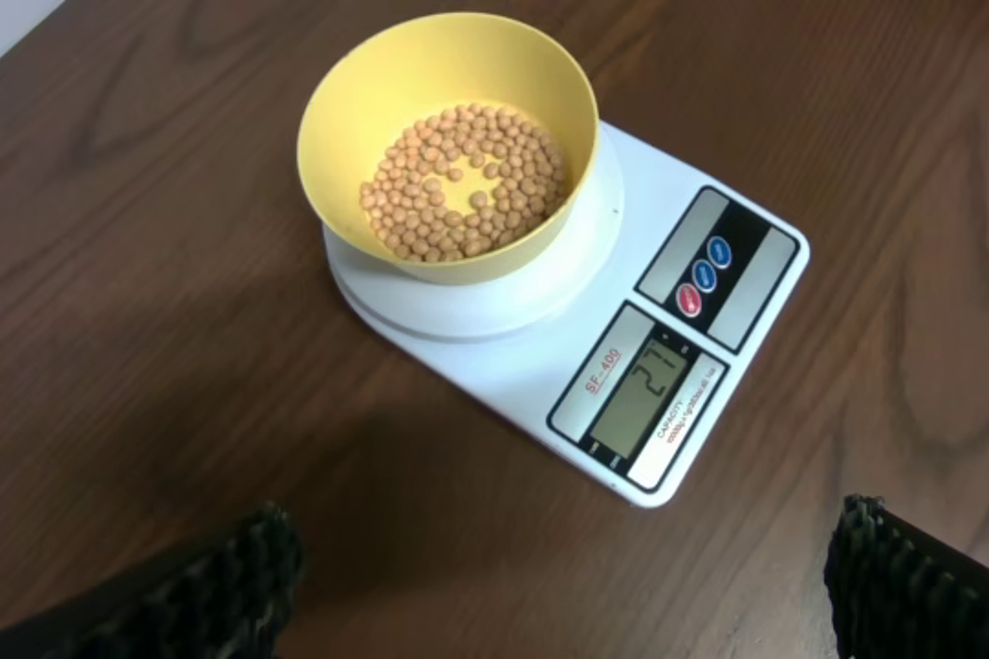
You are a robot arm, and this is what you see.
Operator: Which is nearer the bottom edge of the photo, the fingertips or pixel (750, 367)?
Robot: the fingertips
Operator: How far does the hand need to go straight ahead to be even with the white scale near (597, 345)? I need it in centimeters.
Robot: about 16.3 centimetres
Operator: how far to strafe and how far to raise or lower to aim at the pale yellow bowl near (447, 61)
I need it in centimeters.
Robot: left 5.4 centimetres, up 6.4 centimetres
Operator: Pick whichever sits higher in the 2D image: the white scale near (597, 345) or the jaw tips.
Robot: the white scale near (597, 345)
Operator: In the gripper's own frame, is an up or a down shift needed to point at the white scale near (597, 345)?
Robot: down
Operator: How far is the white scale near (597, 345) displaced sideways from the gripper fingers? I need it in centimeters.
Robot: right 1.3 centimetres
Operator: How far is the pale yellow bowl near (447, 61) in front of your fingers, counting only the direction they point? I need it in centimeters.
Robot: about 22.3 centimetres
